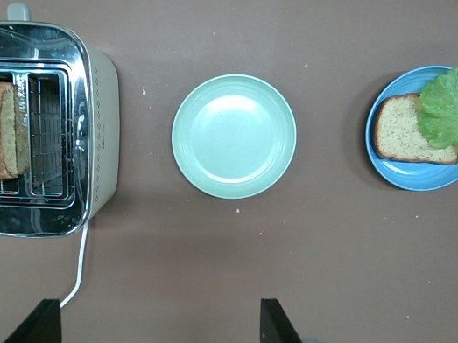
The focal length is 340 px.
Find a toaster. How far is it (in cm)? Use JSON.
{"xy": [64, 81], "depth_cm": 37.6}
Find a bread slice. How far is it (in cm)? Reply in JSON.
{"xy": [399, 141], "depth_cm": 54.4}
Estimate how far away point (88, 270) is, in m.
0.611
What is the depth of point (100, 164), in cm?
43.9
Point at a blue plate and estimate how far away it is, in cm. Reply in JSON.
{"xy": [411, 176], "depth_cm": 56.4}
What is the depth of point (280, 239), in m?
0.598
